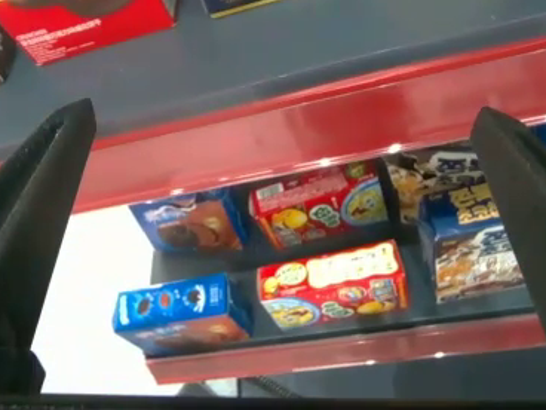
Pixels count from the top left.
the cracker box near (x=344, y=284) max extent: 144 mm.
range to the cracker box near (x=344, y=284): 480 mm.
